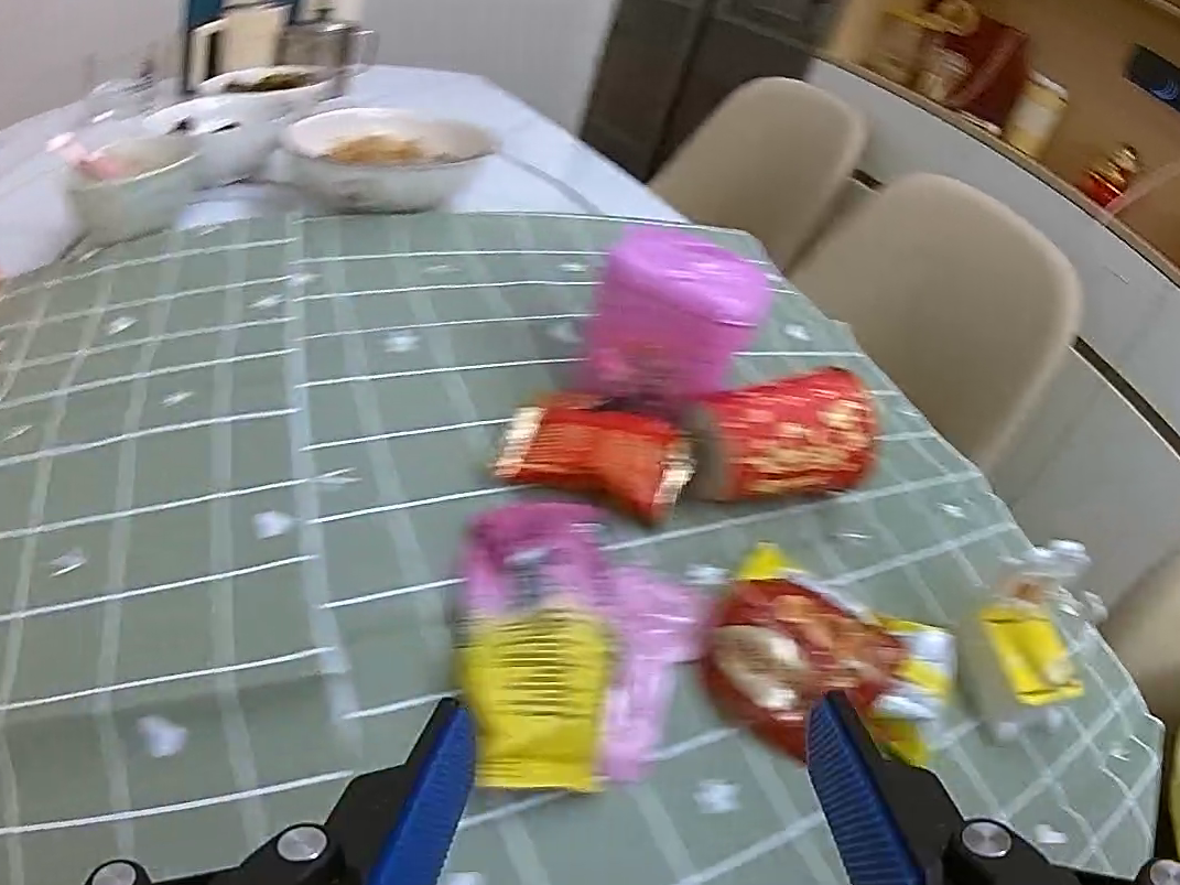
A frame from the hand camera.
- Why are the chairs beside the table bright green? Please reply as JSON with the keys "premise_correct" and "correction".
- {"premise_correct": false, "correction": "The chairs beside the table are beige, not bright green."}
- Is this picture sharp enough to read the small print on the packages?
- No, the picture is blurry, so the small print can't be read.
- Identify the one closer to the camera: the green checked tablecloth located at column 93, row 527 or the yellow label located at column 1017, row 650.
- Of the green checked tablecloth located at column 93, row 527 and the yellow label located at column 1017, row 650, the shallower in depth is the green checked tablecloth.
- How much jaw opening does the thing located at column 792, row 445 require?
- Side to side, the width of the thing located at column 792, row 445 is about 60 mm.
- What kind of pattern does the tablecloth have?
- White grid lines with small pale motifs
